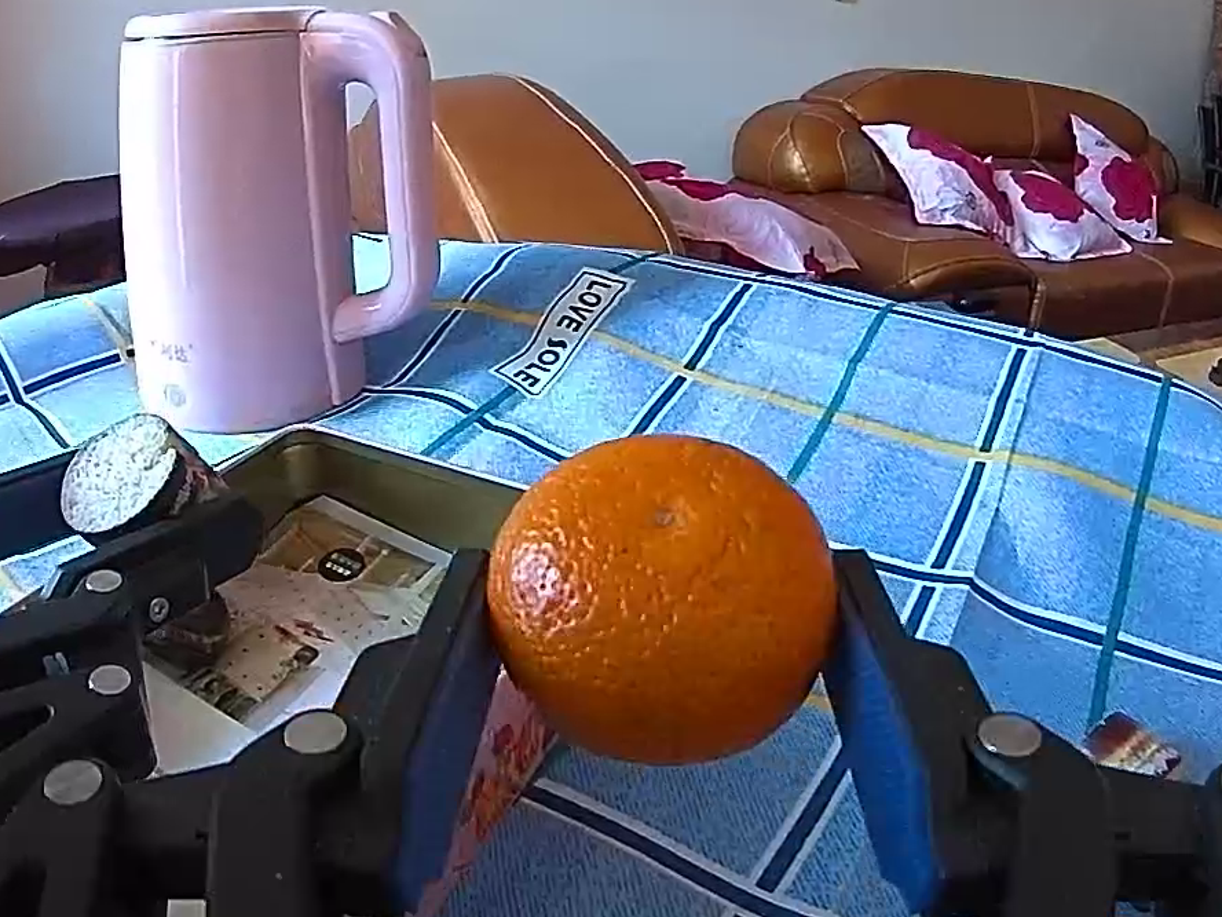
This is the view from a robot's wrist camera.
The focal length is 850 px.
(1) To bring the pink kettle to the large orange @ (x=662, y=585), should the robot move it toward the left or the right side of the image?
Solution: Right.
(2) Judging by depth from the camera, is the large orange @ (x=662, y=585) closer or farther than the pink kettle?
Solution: Closer.
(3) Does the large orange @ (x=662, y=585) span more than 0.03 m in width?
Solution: Yes.
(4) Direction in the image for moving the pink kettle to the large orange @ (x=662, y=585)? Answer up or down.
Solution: Down.
